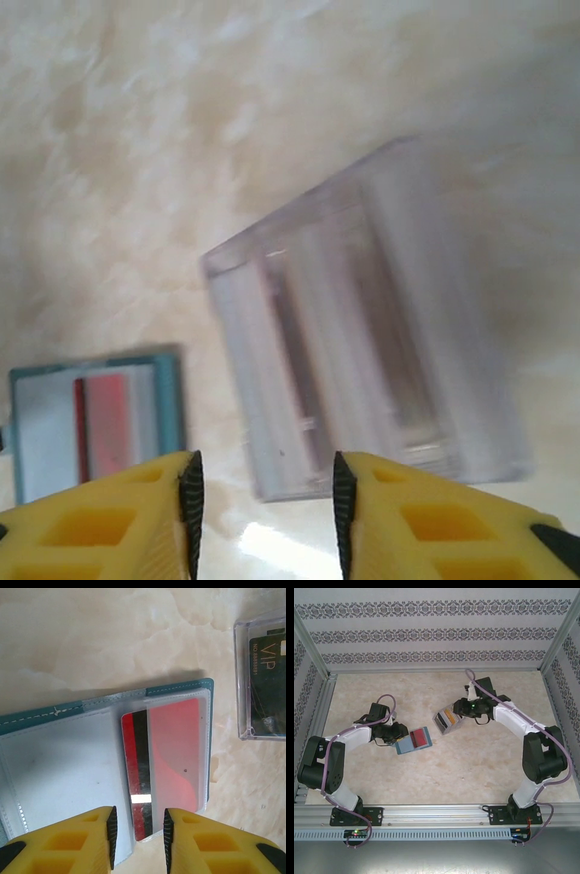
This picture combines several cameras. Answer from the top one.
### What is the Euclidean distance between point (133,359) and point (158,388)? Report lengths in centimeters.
Roughly 2.7 centimeters.

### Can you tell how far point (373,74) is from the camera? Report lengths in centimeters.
Roughly 22.0 centimeters.

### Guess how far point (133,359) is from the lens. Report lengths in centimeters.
Roughly 27.1 centimeters.

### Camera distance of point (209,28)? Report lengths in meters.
Roughly 0.270 meters.

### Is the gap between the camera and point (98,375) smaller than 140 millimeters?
No.

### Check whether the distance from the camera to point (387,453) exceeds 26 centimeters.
No.

